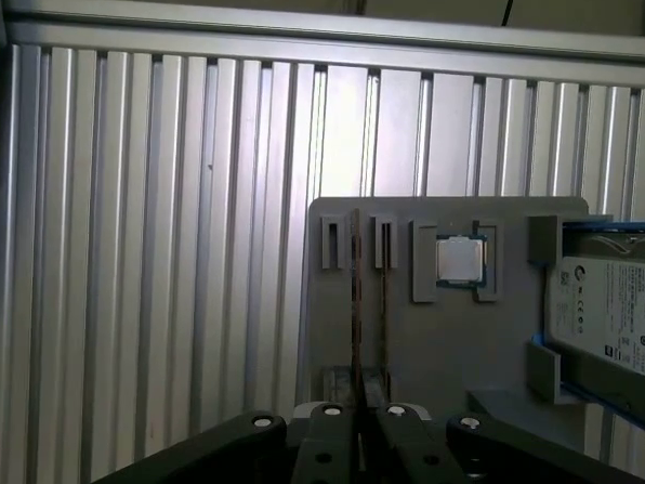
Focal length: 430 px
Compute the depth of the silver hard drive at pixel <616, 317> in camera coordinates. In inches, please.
9.3 inches
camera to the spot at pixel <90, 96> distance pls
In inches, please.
12.1 inches
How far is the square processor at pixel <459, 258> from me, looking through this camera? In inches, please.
11.8 inches
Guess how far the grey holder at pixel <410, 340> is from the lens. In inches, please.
12.2 inches
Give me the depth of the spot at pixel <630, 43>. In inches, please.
12.2 inches
